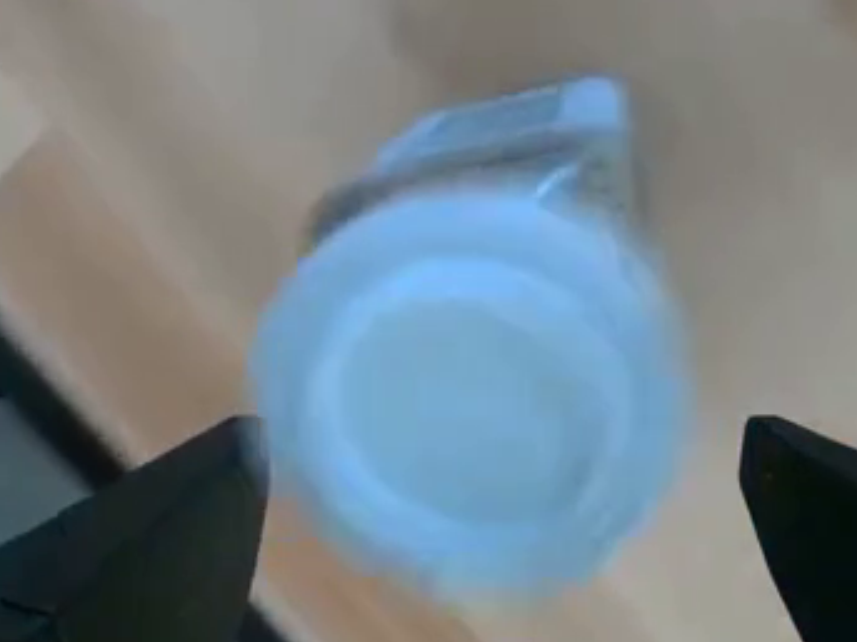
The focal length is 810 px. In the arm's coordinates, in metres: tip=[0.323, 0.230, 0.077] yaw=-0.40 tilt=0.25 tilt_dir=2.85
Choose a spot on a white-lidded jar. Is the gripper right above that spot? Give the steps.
White-lidded jar: at (468, 393)
Going straight down, the gripper lands at: (511, 448)
Gap right in the image ≈ -0.002 m
Gap up in the image ≈ 0.019 m
Image right, in the arm's axes = (cos(yaw), sin(yaw)) = (cos(-0.40), sin(-0.40)) = (0.921, -0.389)
Image up, in the arm's axes = (-sin(yaw), cos(yaw)) = (0.389, 0.921)
Move = gap right × image right + gap up × image up = -0.002 × (0.921, -0.389) + 0.019 × (0.389, 0.921) = (0.006, 0.018) m
Target = tip + move = (0.323, 0.230) + (0.006, 0.018) = (0.329, 0.248) m
Distance to move = √(0.006² + 0.018²) = 0.019 m
Lined up (within 0.02 m)? 0.019 < 0.02, so yes
